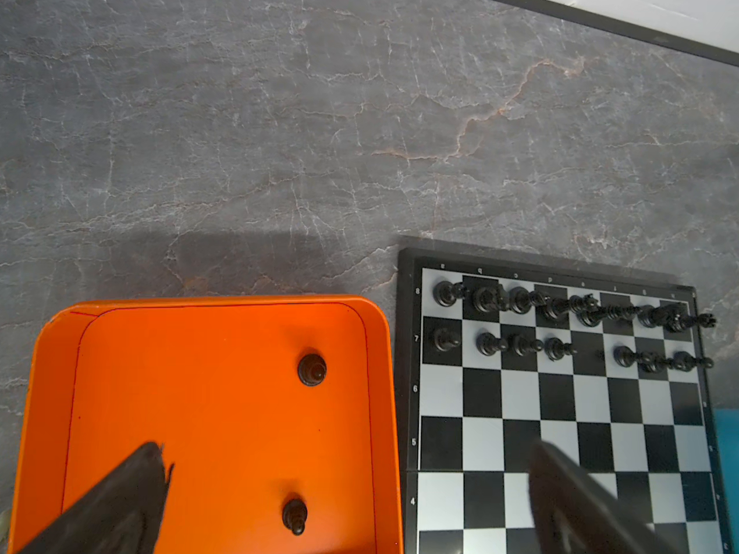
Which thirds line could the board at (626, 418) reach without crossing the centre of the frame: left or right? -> right
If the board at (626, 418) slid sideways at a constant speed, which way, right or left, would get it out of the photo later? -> left
